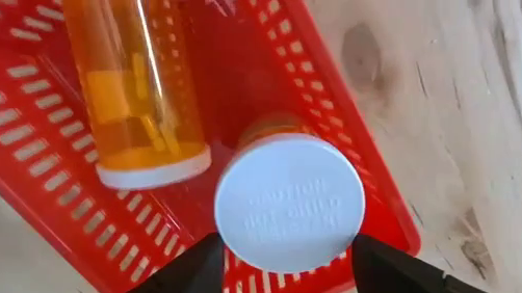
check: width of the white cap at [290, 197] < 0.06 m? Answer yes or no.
yes
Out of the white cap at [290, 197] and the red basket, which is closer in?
the white cap
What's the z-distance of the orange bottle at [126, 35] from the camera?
0.106 m
